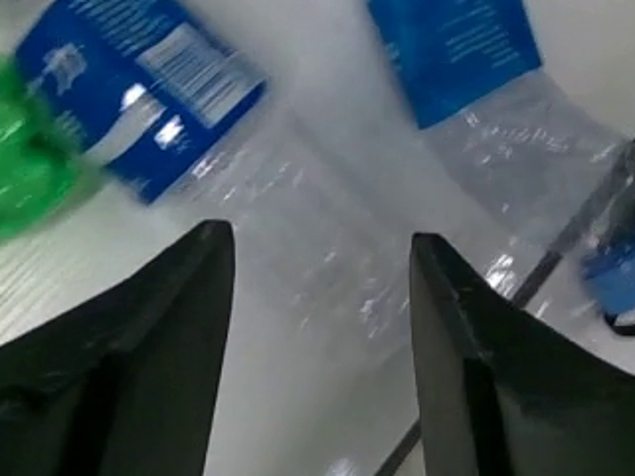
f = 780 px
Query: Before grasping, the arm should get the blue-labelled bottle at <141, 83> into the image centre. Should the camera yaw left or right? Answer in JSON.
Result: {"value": "left"}
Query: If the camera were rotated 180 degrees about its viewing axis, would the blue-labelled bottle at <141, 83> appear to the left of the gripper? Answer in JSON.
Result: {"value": "no"}
